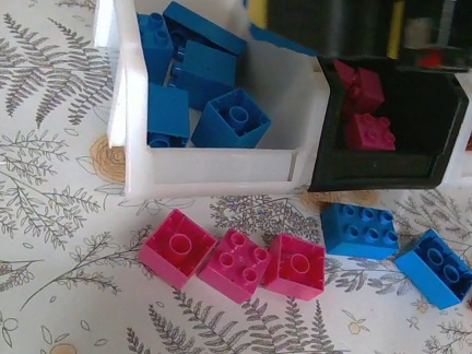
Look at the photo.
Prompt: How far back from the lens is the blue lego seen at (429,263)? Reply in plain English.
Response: In this image, the depth of the blue lego seen at (429,263) is roughly 29.7 centimeters.

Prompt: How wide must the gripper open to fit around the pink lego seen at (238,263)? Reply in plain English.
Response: Edge to edge, the pink lego seen at (238,263) spans 3.1 centimeters.

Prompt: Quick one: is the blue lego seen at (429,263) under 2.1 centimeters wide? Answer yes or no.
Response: No

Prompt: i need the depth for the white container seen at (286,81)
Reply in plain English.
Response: The distance from the camera to the white container seen at (286,81) comes out to 27.7 centimeters.

